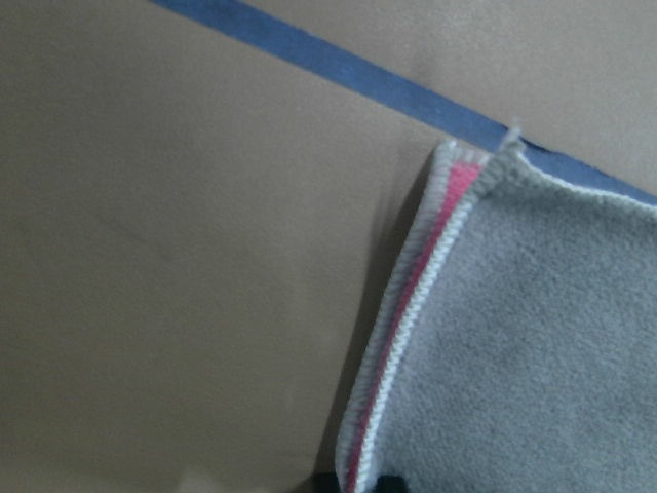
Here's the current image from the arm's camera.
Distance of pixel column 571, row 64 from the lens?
6.5 inches

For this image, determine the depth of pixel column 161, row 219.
5.2 inches

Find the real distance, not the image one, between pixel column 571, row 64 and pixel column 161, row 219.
5.7 inches

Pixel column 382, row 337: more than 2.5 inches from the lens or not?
Yes

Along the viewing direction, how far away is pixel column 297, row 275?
5.7 inches

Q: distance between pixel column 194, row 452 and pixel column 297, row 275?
2.4 inches

